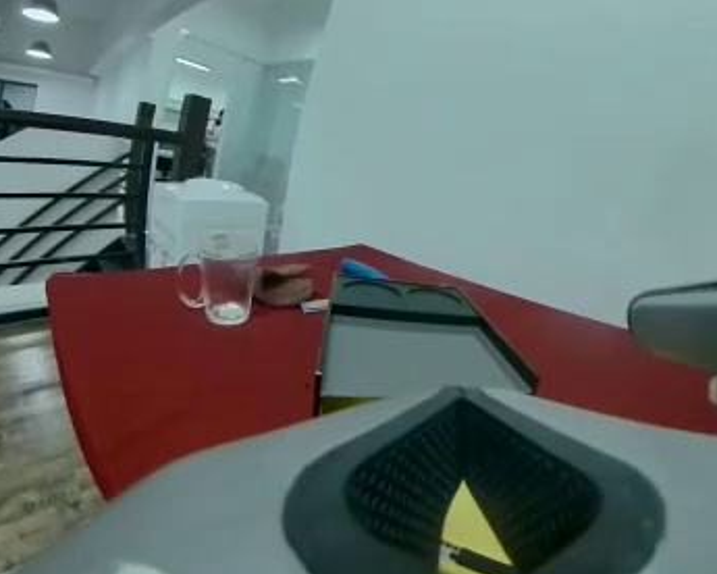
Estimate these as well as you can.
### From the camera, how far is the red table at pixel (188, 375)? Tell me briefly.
Depth: 11.1 inches.

